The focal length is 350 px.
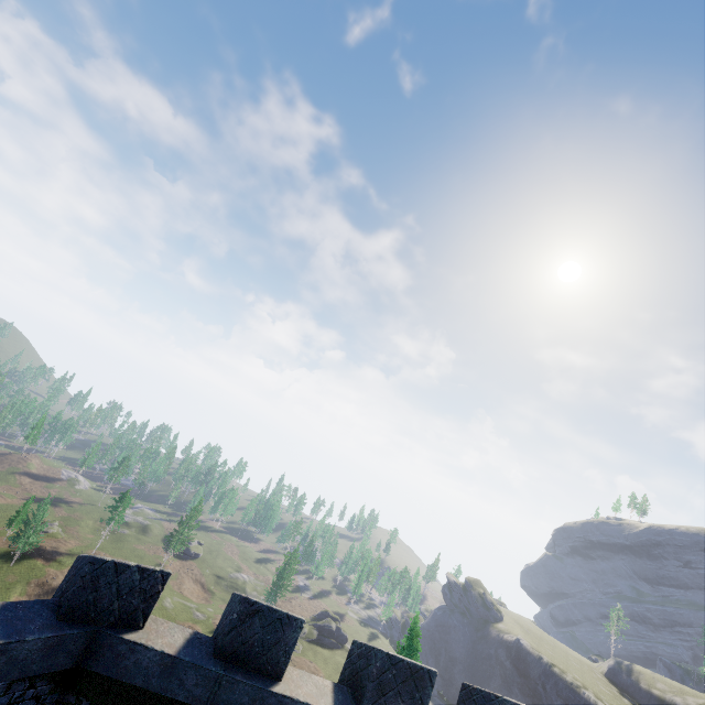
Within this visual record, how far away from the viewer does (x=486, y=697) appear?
7.80 meters

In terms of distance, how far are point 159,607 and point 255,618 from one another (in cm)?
7324

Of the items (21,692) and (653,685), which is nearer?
(21,692)

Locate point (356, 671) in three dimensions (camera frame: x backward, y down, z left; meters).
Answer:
(-7.42, 6.71, -0.08)

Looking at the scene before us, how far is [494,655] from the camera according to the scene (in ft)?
254

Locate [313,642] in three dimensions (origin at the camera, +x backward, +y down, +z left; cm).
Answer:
(-7181, 5913, 797)

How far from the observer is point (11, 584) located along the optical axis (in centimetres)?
5112

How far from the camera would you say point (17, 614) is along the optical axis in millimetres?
5312

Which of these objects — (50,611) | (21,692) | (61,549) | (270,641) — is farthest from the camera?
(61,549)

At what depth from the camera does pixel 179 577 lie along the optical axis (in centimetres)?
7419

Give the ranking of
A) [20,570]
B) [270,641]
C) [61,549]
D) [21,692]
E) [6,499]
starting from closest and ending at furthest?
[21,692] < [270,641] < [20,570] < [61,549] < [6,499]

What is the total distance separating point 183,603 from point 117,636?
79117mm

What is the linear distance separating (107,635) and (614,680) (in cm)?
11949

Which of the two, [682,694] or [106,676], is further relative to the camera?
[682,694]

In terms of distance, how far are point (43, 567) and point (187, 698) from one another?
244 ft

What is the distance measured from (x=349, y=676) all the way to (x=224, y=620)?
303 cm

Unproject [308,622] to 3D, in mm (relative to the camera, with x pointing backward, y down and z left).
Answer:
(-76250, 58498, 9412)

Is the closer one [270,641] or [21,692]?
[21,692]

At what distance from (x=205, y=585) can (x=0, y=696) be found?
91.6 metres

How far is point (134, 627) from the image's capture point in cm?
611

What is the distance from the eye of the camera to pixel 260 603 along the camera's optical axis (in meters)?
6.68

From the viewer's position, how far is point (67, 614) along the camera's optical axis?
5.60 meters

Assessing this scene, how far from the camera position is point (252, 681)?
6.18m
